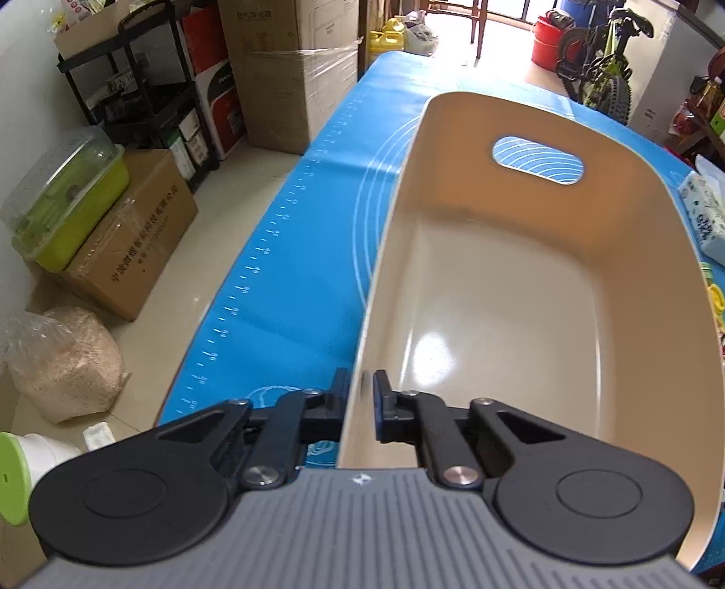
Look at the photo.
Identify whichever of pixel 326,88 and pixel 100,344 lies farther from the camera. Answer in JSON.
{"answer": "pixel 326,88"}
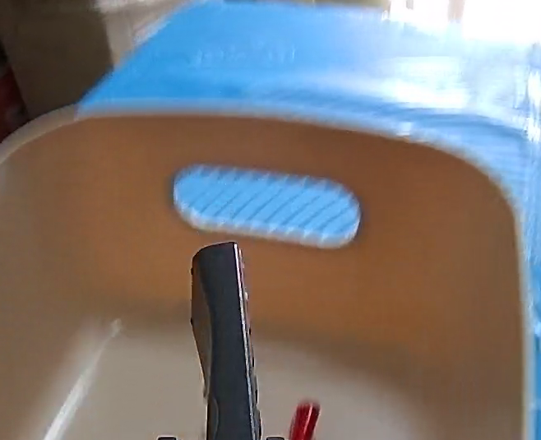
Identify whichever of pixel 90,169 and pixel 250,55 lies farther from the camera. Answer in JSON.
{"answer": "pixel 250,55"}
